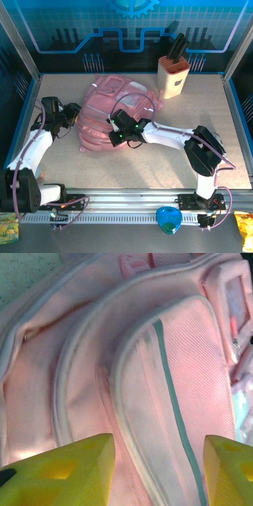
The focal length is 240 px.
TCP lateral offset to the student bag at pixel (198,373)	Right: 0.04 meters
forward end effector travel left to the student bag at pixel (198,373)	0.12 meters
